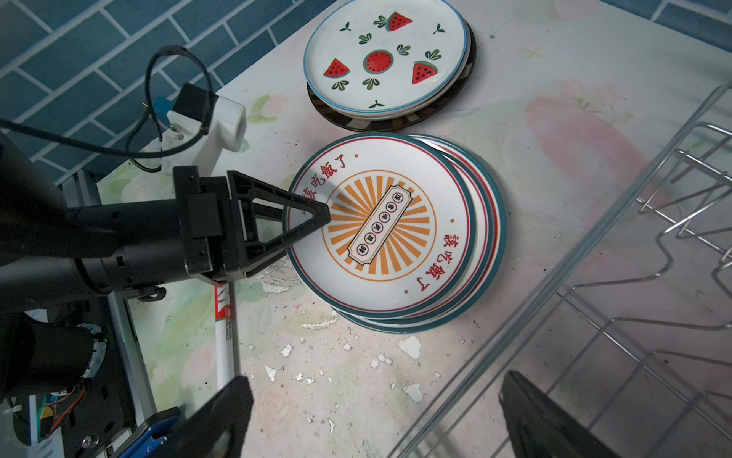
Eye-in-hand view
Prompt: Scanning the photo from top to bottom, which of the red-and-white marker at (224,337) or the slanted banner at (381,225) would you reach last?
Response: the red-and-white marker

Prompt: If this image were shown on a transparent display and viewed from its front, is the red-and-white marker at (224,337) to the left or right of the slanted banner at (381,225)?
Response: left

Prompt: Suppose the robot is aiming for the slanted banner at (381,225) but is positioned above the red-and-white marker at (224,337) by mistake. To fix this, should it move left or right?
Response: right

